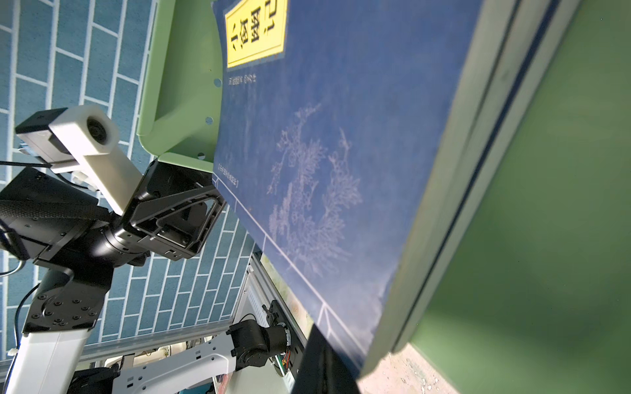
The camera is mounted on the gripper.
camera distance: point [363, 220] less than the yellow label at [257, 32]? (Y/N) Y
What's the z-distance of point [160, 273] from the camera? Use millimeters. About 647 mm from the camera.
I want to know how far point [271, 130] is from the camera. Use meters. Approximately 0.107 m.
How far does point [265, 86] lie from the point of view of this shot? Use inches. It's 4.4 in away.
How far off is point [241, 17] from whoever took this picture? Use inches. Point [241, 17] sits about 5.2 in away.
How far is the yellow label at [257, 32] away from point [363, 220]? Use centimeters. They're about 11.4 cm apart.
